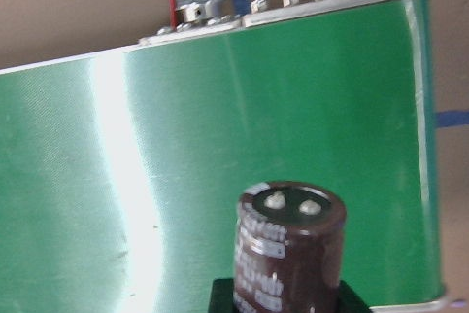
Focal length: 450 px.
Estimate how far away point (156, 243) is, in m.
0.233
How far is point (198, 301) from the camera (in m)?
0.239
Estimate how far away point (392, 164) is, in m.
0.204
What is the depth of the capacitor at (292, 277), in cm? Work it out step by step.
Physical span ≈ 3.0 cm
Edge pixels: (234, 274), (338, 280)
Apparent span = √((338 − 234)² + (280 − 274)²) = 104 px
Depth = focal length × physical span ÷ apparent span = 450 × 3.0 ÷ 104 = 13.0 cm
